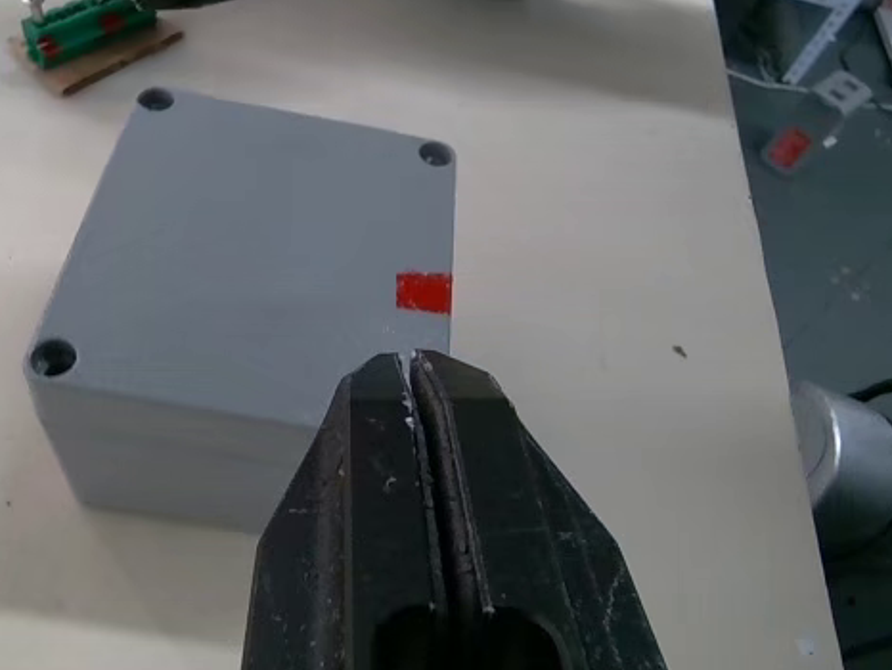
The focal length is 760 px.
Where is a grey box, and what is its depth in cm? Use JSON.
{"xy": [255, 242], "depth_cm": 14.5}
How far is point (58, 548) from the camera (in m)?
0.162
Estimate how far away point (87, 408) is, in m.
0.128
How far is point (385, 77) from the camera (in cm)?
27.1
